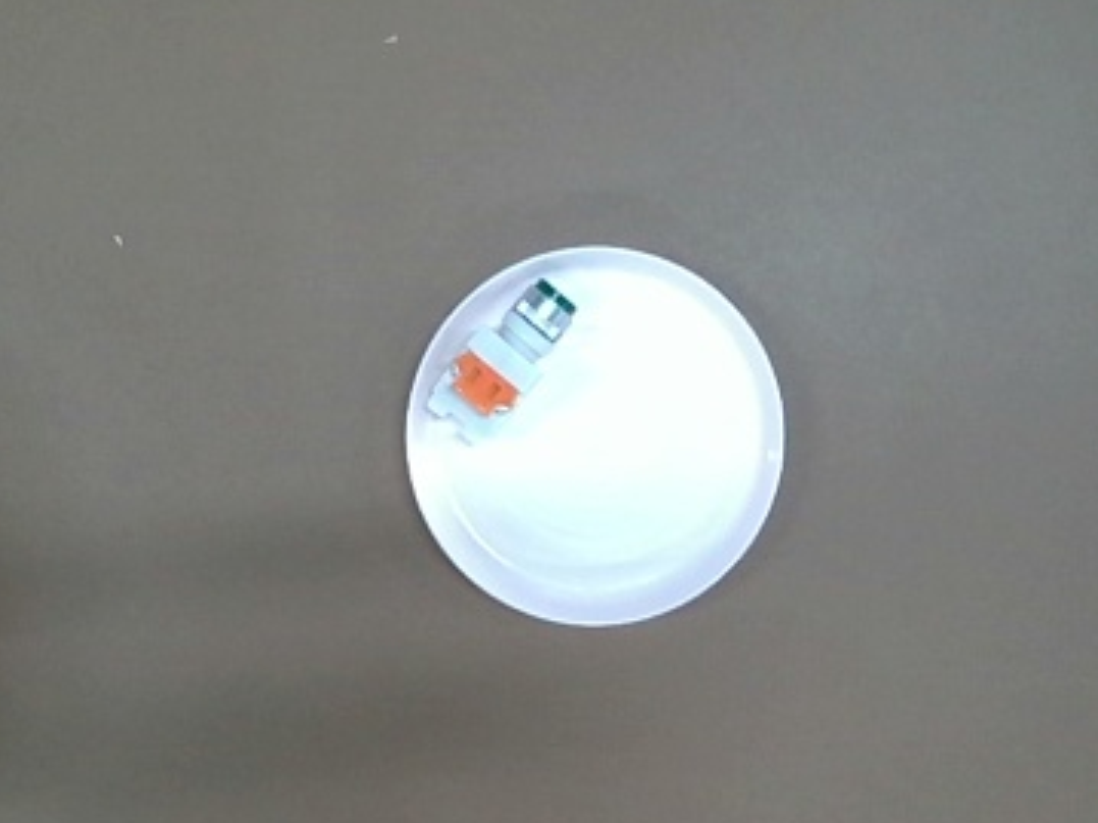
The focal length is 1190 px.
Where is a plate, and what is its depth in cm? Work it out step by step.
Location: (622, 484)
Edge pixels: (594, 249), (594, 625)
Size in the image = 625 − 249 = 376 px
True size ≈ 18.5 cm
Distance from the camera = focal length × true size ÷ size in the image = 1190 × 18.5 ÷ 376 = 58.6 cm
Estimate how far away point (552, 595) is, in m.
0.598
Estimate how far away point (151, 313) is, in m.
0.593
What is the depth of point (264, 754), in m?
0.624
